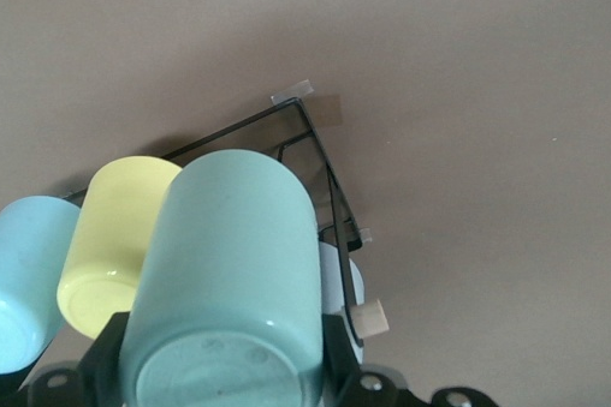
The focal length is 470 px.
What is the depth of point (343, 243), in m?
0.29
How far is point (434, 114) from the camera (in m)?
0.34
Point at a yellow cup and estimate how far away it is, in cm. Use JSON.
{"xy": [114, 238], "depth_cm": 22.5}
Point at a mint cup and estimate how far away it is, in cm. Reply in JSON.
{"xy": [223, 286], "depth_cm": 12.5}
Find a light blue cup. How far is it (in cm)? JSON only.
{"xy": [0, 286], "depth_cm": 23.0}
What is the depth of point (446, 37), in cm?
32.0
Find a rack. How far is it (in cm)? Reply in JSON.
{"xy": [307, 136], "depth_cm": 34.7}
